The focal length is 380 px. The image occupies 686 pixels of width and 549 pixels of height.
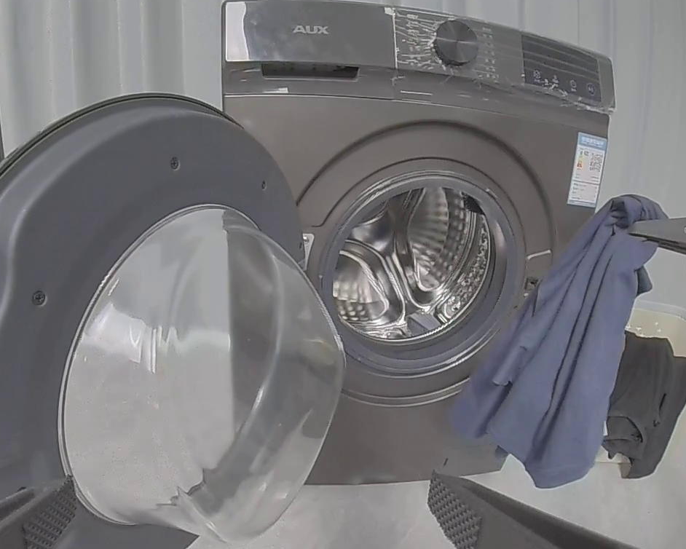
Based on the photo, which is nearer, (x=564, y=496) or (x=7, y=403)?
(x=7, y=403)

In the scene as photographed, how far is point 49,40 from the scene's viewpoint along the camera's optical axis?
0.71 meters

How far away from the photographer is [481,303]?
26.57 inches

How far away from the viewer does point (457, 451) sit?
741 mm

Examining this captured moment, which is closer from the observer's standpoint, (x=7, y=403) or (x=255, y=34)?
(x=7, y=403)

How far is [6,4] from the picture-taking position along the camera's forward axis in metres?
0.62

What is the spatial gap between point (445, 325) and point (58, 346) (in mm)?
646

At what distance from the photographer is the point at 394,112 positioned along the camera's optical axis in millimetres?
485

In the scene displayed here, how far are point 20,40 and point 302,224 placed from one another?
978mm

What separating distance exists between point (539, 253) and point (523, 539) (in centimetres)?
62.2

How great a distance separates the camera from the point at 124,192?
199 millimetres

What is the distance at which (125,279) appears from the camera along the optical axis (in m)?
0.21

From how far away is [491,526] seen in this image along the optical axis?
0.08 meters

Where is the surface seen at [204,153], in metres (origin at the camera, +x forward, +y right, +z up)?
(0.265, -0.100, 0.093)

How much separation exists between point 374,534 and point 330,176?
2.113 feet

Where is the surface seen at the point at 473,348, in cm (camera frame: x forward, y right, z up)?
(65.1, 22.8, -12.4)

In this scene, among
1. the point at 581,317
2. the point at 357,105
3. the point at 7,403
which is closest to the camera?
the point at 7,403

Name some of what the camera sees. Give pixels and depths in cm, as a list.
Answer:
- open door (115, 333): 19.7 cm
